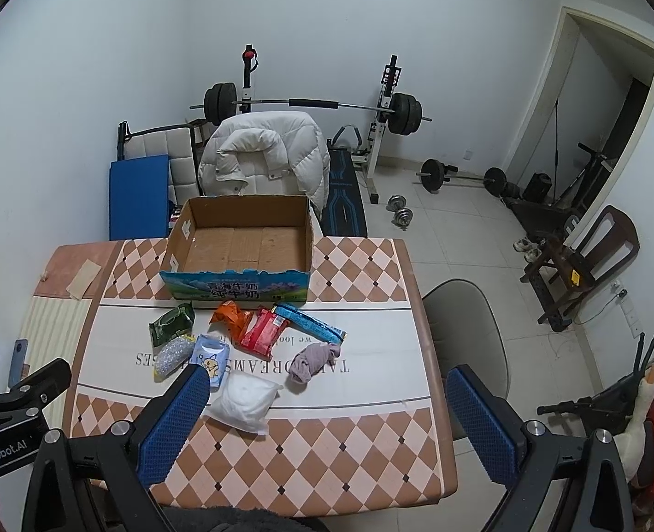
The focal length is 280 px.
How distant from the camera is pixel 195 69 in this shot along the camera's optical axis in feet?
5.32

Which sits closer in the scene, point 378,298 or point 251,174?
point 378,298

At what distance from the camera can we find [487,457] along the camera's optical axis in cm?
7.3

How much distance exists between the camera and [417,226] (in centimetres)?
196.3

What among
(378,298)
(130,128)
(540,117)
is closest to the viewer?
(378,298)

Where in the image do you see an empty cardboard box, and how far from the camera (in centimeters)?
(243, 244), 74.6 centimeters

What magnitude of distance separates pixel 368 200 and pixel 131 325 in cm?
183.1

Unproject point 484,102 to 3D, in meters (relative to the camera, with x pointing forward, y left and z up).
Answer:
(1.910, -1.361, 1.455)

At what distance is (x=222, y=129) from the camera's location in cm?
108.2

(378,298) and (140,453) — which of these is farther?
(378,298)

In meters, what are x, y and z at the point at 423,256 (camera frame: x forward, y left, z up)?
(1.773, -0.626, 0.065)

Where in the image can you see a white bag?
[245, 401]

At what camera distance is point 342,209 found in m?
1.79

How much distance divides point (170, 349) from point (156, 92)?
1.55 metres

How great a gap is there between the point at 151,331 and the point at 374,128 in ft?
6.61

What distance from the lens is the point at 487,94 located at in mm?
1842

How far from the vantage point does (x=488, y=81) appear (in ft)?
5.73

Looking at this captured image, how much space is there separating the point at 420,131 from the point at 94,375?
2608mm

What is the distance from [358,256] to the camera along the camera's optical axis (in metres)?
0.78
